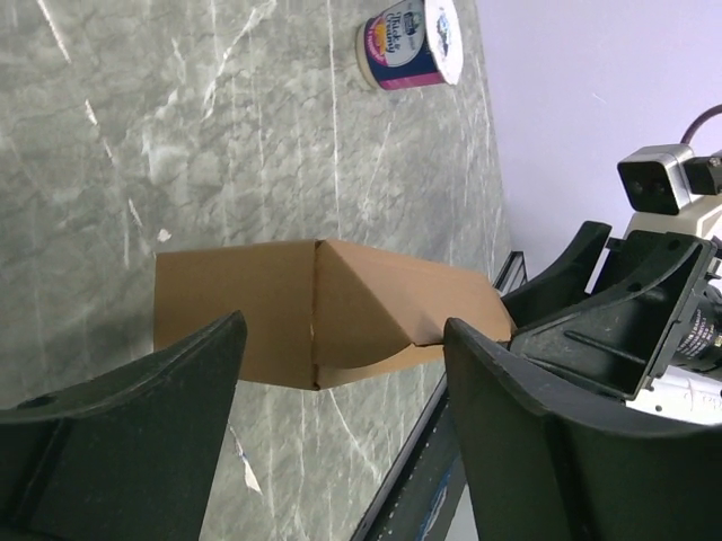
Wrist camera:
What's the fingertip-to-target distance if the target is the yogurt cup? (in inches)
approx. 9.7 inches

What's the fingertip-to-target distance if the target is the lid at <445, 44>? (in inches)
approx. 10.5 inches

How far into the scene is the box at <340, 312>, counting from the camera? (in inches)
approx. 5.9 inches

